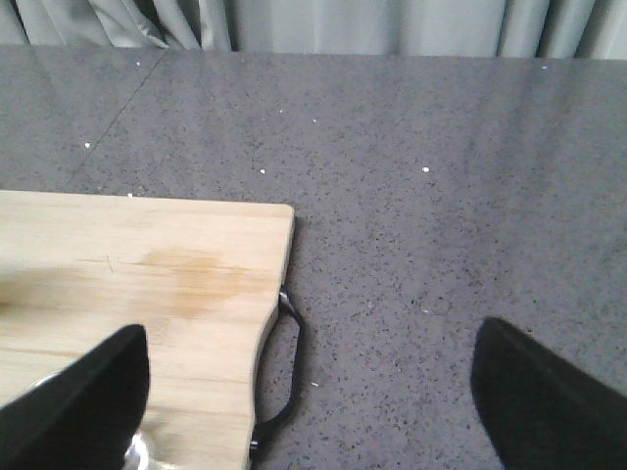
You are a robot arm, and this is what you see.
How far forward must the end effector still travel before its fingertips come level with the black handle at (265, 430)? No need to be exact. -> ~11 cm
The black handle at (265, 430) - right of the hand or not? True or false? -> false
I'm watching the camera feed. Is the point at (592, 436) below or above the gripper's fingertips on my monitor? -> below
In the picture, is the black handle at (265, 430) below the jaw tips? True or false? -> true
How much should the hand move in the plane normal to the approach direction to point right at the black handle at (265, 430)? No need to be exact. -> 3 cm left; 13 cm down
